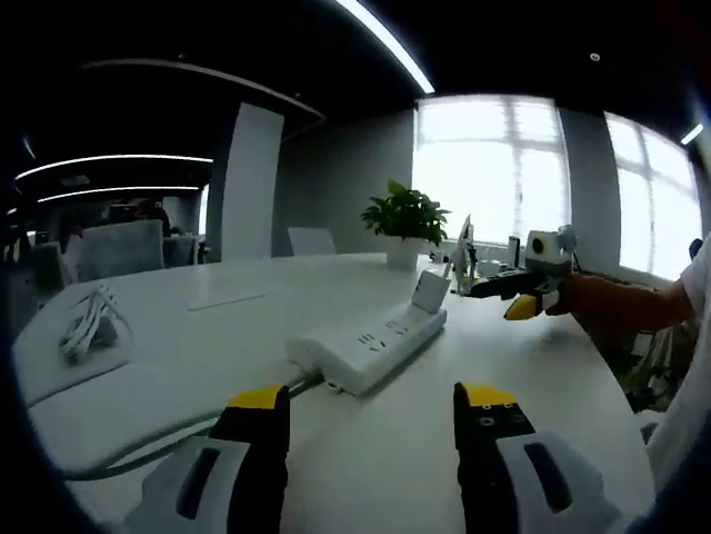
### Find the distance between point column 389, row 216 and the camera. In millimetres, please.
The depth is 1009 millimetres.

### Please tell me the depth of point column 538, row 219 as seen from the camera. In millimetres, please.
Looks like 1892 millimetres.

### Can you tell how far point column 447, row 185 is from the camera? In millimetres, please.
That's 2364 millimetres.

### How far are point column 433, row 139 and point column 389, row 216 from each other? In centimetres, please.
That's roughly 201.4 centimetres.

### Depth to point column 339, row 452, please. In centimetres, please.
Roughly 10.8 centimetres.

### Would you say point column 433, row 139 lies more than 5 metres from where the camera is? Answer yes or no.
No

